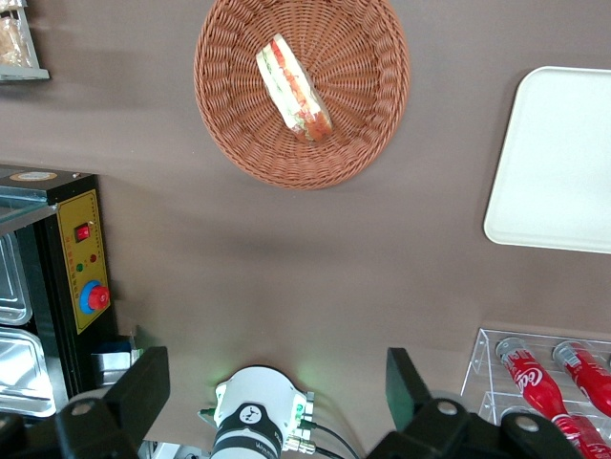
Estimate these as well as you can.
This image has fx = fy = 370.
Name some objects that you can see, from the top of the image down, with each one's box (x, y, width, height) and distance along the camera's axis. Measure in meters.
1. brown wicker basket: [194, 0, 216, 189], 0.522 m
2. wrapped sandwich: [256, 34, 76, 107], 0.466 m
3. white rectangular tray: [484, 67, 127, 186], 0.571 m
4. black and yellow machine: [0, 165, 117, 256], 0.584 m
5. clear plastic bin: [461, 329, 150, 113], 0.714 m
6. red drink bottle: [496, 338, 83, 110], 0.563 m
7. red drink bottle: [553, 340, 58, 76], 0.591 m

